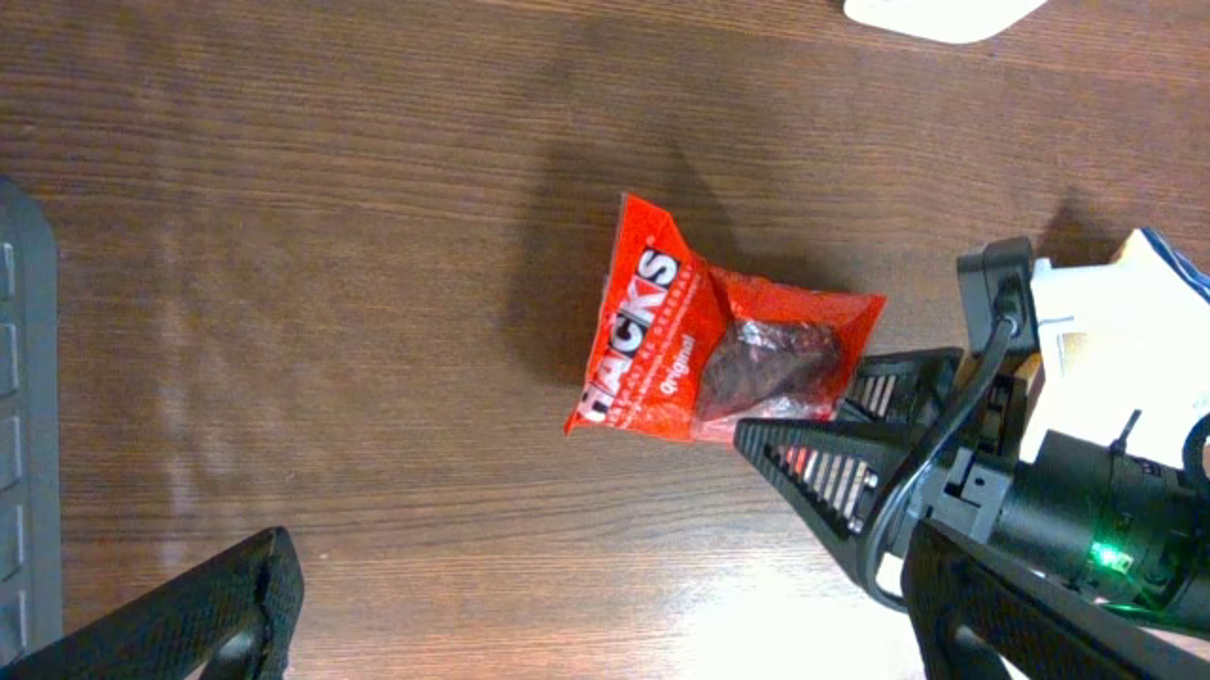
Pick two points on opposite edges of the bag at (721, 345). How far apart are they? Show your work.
Actual size: about 13.3 cm
Edges: (600, 314), (849, 378)
Size in the image = sqrt((849 - 600)^2 + (378 - 314)^2) = 257 px
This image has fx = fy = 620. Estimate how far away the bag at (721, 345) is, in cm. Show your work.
Depth = focal length * actual size / size in the image = 620 * 13.3 / 257 = 32.1 cm
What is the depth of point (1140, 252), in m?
0.349
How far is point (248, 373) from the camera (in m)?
0.298
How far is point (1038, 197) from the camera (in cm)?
36.6
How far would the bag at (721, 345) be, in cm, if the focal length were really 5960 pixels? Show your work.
Depth = focal length * actual size / size in the image = 5960 * 13.3 / 257 = 308.4 cm
